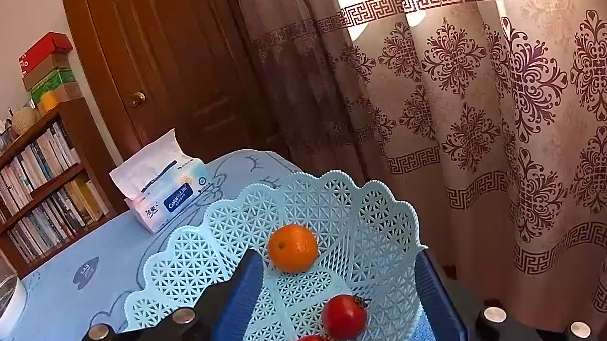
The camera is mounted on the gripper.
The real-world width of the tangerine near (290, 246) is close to 3.9 cm.
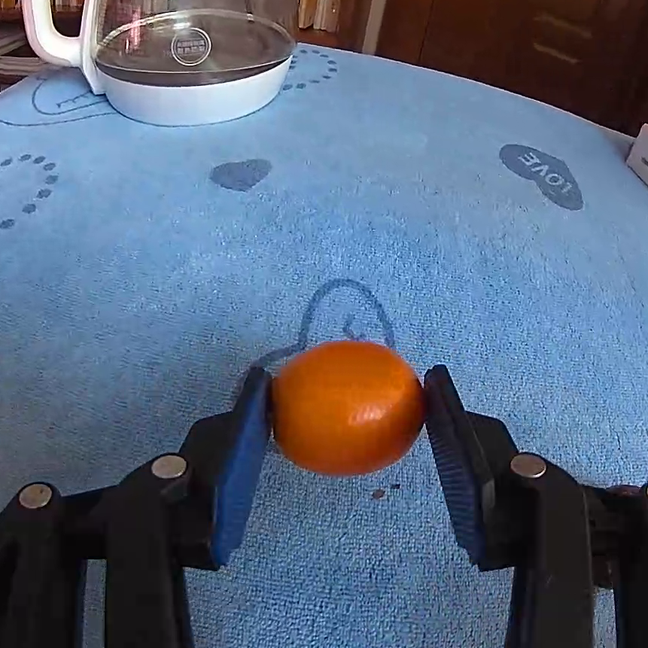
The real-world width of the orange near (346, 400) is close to 3.7 cm.
